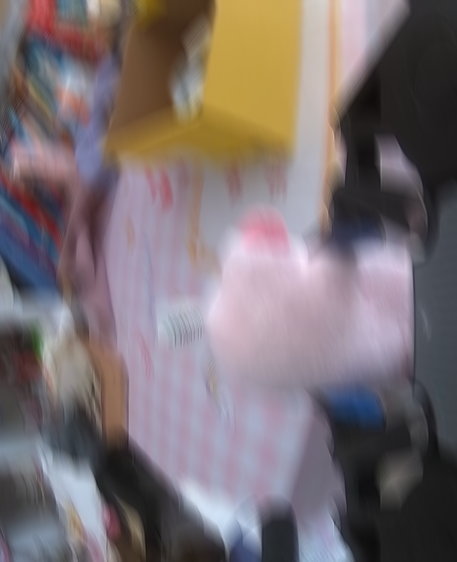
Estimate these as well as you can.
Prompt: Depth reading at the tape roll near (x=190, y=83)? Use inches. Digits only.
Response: 16.6

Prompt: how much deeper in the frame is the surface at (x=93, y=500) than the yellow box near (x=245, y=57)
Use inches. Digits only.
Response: 13.9

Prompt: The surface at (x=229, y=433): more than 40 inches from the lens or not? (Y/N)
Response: N.

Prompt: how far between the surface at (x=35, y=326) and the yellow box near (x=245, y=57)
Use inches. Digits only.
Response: 28.3

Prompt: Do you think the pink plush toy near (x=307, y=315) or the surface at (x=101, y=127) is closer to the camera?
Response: pink plush toy near (x=307, y=315)

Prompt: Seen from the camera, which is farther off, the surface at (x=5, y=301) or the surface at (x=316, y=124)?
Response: surface at (x=5, y=301)

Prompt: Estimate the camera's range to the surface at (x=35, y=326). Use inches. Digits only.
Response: 29.1

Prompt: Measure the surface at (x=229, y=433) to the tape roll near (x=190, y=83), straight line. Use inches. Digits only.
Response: 17.6

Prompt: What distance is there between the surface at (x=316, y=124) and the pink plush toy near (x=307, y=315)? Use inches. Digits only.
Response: 10.7

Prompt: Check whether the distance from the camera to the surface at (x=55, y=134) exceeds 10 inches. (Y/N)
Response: Y.

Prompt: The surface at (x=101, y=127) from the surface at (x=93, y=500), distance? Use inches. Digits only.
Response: 30.5

